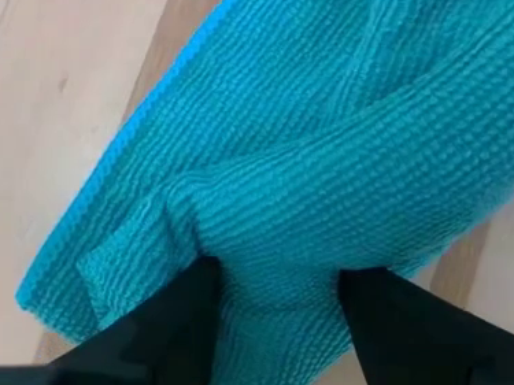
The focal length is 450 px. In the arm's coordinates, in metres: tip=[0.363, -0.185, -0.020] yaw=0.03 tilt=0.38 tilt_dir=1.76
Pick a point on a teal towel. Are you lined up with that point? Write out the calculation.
Teal towel: pixel (267, 243)
Going straight down, the gripper lands at: (277, 278)
Gap right in the picture ≈ -0.002 m
Gap up in the picture ≈ 0.010 m
Picture right, in the arm's axes = (cos(yaw), sin(yaw)) = (cos(0.03), sin(0.03)) = (1.000, 0.030)
Picture up, in the arm's axes = (-sin(yaw), cos(yaw)) = (-0.030, 1.000)
Move = gap right × picture right + gap up × picture up = -0.002 × (1.000, 0.030) + 0.010 × (-0.030, 1.000) = (-0.002, 0.010) m
Target = tip + move = (0.363, -0.185) + (-0.002, 0.010) = (0.361, -0.175) m
Length of the move = √((-0.002)² + 0.010²) = 0.010 m
Lined up (within 0.02 m)? 0.010 < 0.02, so yes
